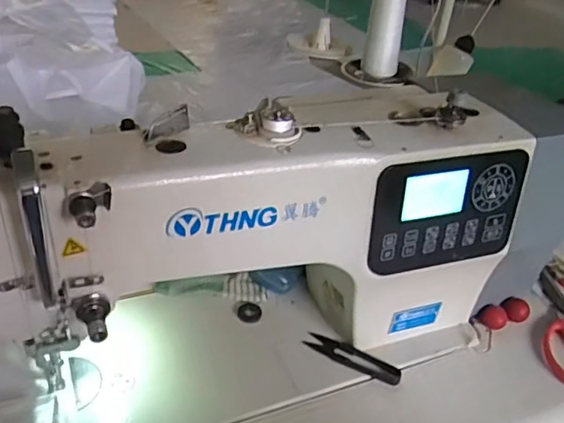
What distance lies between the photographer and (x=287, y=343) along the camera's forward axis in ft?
1.861

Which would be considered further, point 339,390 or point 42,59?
point 42,59

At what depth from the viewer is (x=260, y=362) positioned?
1.818 ft

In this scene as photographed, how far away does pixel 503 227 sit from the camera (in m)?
0.523

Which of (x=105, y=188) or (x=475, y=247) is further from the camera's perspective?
(x=475, y=247)

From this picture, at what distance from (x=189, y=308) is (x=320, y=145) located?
25.7 centimetres

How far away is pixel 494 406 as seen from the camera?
0.538m

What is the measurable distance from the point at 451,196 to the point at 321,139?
0.128 m

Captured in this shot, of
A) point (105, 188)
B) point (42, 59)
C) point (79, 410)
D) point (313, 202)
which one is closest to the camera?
point (105, 188)

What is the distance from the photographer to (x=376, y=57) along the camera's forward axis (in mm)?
905

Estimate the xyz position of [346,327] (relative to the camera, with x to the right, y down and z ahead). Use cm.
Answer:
(6.4, 11.5, 56.1)

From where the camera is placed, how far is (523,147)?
19.20 inches

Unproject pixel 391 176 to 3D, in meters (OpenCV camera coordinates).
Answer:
(0.087, -0.028, 0.448)

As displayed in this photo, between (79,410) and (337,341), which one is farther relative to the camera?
(337,341)

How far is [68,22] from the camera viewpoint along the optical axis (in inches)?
74.48

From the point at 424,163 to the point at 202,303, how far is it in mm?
284

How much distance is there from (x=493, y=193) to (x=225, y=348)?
0.973ft

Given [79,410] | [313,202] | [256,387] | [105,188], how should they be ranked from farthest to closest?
1. [256,387]
2. [79,410]
3. [313,202]
4. [105,188]

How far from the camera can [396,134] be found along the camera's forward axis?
461 mm

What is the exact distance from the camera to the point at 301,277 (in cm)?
63.0

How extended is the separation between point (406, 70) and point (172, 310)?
22.73 inches

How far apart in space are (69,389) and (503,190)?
16.57 inches

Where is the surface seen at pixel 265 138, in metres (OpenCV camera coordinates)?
(-0.013, -0.056, 0.435)
